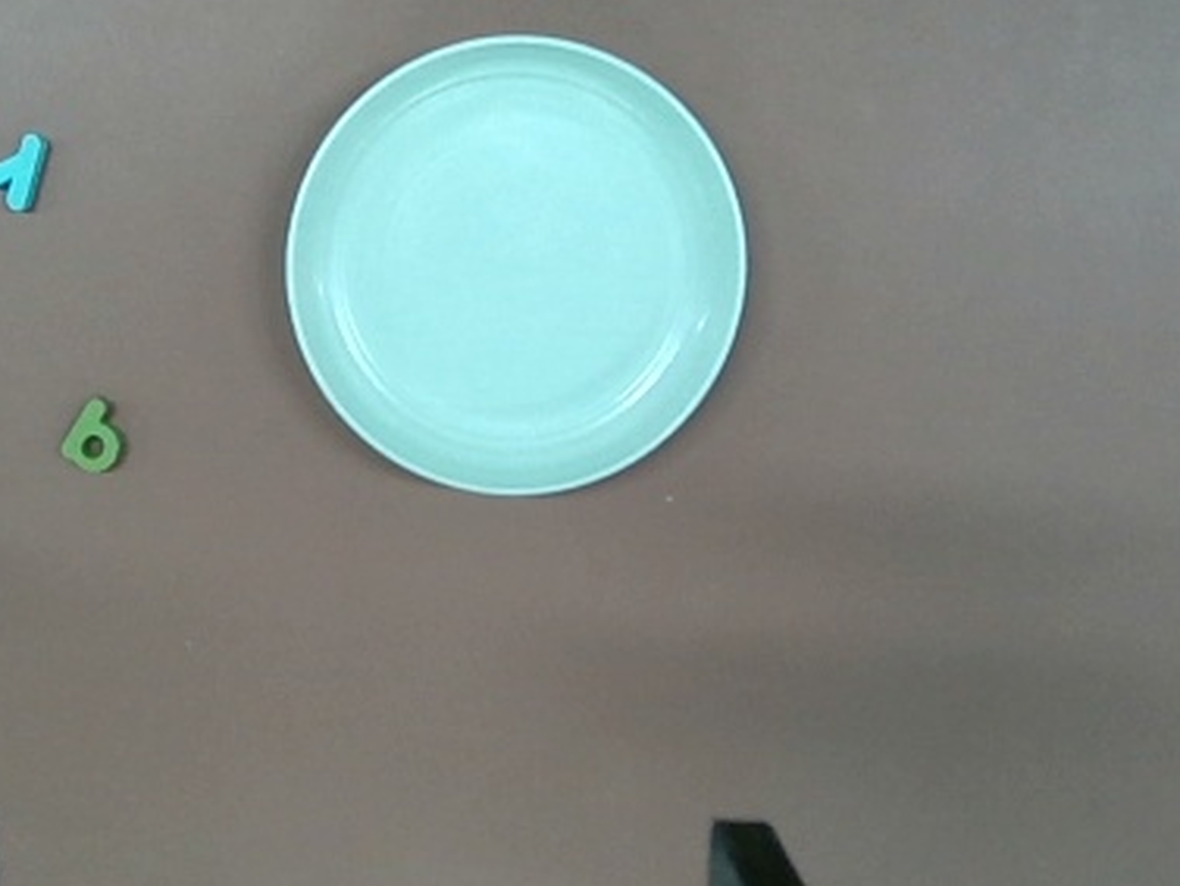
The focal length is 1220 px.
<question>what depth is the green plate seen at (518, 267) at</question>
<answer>Its depth is about 54.3 cm.</answer>
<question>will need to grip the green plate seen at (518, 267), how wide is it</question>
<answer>Looks like 19.9 cm.</answer>
